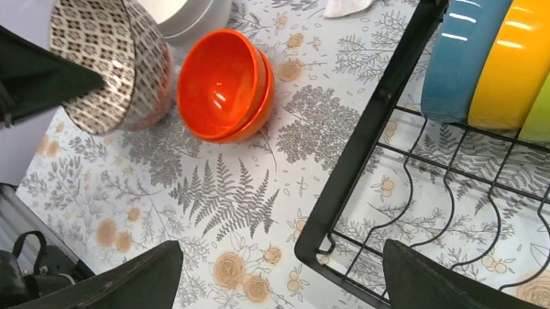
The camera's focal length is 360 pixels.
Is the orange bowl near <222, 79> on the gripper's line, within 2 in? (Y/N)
N.
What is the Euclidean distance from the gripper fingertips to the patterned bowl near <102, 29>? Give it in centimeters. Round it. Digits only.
26
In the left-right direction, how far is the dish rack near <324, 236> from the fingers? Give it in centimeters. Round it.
4 right
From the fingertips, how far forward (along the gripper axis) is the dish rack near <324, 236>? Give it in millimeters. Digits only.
104
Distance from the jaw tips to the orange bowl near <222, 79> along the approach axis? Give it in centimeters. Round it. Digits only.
29
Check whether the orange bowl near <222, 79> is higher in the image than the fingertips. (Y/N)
Y.
